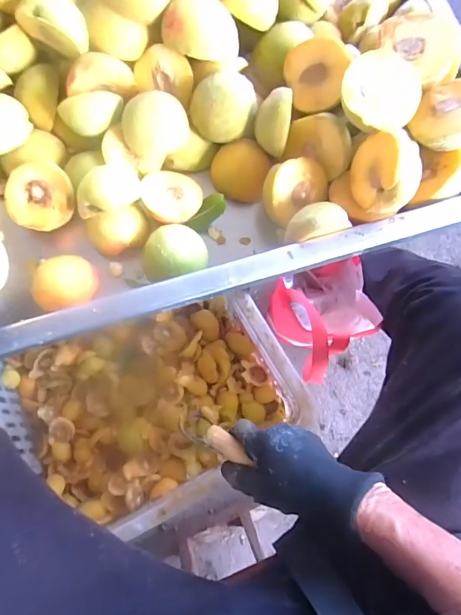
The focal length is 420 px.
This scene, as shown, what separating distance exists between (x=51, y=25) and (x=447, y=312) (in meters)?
0.45

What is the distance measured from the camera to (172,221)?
38.6cm

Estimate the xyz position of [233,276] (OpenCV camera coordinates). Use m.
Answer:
(0.002, -0.026, 0.345)

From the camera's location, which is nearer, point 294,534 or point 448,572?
point 448,572

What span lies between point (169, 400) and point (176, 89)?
1.153 feet

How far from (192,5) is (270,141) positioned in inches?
5.15

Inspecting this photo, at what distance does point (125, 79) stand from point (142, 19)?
5.3 centimetres

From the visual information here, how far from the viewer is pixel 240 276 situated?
1.134ft

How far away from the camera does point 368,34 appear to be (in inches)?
17.14

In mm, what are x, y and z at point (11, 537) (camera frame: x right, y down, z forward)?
(-191, 200, 368)

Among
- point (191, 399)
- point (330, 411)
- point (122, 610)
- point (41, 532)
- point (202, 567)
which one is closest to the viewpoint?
point (122, 610)

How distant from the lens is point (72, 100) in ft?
1.25

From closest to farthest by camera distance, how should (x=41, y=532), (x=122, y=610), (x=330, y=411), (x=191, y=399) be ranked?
(x=122, y=610) < (x=41, y=532) < (x=191, y=399) < (x=330, y=411)

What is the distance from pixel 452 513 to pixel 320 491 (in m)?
0.12

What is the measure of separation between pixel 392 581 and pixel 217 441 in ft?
0.60

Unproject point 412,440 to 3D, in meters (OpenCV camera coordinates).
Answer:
(0.168, 0.123, 0.390)

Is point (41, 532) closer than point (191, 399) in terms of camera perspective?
Yes

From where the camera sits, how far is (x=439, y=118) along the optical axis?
357 millimetres

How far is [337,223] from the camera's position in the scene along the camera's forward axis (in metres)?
0.36

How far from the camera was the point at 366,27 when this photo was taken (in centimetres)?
43.8

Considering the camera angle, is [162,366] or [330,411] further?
[330,411]

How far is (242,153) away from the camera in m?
0.40

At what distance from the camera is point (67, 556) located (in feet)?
1.20
